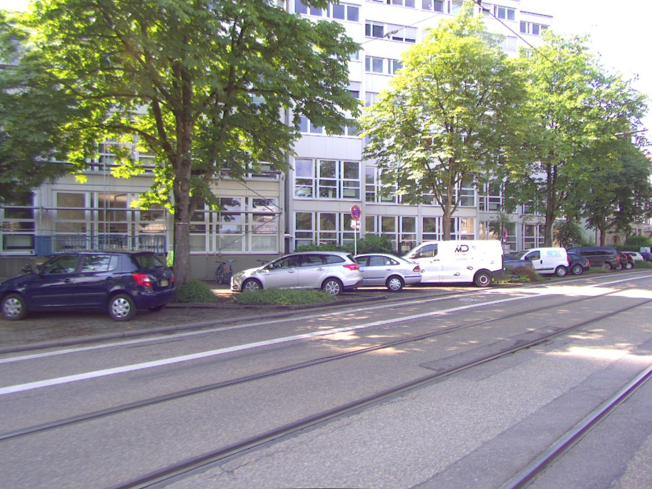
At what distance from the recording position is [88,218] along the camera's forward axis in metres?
22.0

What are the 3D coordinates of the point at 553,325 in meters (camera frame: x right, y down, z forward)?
(4.38, 1.50, 7.70)

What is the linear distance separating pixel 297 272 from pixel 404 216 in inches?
834

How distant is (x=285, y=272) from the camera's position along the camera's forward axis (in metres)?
13.4

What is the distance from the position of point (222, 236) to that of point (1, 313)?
1268cm

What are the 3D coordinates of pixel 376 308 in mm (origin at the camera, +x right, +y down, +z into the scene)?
(1235, 1520, 9846)

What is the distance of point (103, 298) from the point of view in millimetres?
9027

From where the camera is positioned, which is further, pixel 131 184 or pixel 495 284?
pixel 131 184

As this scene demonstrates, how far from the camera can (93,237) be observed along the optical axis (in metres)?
19.6

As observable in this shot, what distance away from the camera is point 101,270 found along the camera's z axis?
9024 mm

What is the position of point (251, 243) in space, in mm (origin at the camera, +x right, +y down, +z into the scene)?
(-3987, -21, 21380)

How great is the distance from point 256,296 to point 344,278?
3331 millimetres

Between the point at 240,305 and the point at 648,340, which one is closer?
the point at 648,340

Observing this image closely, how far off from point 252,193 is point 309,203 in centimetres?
828

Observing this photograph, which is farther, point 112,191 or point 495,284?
point 112,191

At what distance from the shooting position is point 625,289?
14114 millimetres

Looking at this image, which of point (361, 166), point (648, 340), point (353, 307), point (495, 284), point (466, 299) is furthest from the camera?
point (361, 166)

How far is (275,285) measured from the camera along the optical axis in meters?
11.7

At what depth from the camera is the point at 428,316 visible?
883 cm

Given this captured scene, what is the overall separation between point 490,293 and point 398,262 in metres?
3.54

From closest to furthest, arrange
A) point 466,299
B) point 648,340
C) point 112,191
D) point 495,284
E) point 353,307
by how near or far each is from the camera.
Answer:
point 648,340 < point 353,307 < point 466,299 < point 495,284 < point 112,191

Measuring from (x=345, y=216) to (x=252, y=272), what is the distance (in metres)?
17.0

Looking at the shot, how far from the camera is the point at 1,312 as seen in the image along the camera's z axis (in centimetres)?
874
